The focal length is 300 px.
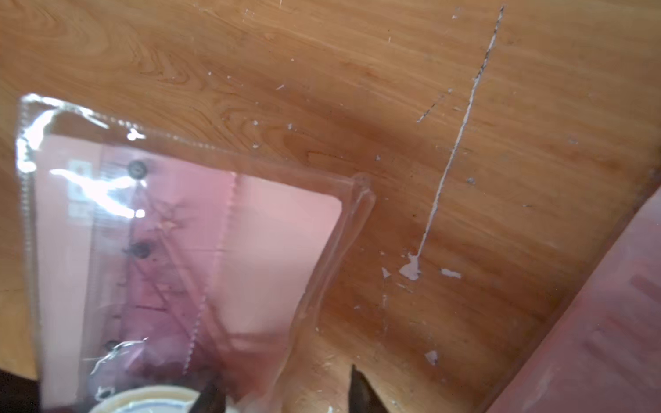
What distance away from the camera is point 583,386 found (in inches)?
5.98

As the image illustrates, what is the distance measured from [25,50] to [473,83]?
423 mm

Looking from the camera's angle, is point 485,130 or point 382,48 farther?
point 382,48

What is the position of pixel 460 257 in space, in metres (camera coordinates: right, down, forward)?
(0.071, 0.027, 0.176)

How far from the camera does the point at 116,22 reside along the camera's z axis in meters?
0.267

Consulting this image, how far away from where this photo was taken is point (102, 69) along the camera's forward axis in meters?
0.252

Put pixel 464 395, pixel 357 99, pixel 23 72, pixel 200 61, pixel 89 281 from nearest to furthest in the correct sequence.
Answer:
pixel 89 281, pixel 464 395, pixel 357 99, pixel 200 61, pixel 23 72

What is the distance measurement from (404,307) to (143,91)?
10.15 inches

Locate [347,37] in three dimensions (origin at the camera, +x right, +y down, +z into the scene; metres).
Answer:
(0.011, -0.116, 0.229)

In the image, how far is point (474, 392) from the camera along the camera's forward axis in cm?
15.6

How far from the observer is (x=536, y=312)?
0.542 feet

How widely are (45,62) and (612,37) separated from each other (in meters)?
0.458

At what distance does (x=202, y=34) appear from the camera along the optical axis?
0.248m

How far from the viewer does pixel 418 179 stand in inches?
7.56

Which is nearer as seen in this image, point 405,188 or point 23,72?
point 405,188

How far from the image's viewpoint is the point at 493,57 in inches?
8.31

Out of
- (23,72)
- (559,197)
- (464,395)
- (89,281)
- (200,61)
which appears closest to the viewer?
(89,281)

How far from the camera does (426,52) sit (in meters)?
0.218

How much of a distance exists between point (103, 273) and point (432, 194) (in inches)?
6.69

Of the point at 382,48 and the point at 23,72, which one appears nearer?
the point at 382,48

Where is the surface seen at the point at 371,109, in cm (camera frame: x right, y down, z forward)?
(2.5, -6.1, 20.9)

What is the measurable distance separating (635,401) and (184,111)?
304mm

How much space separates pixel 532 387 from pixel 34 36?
1.625ft
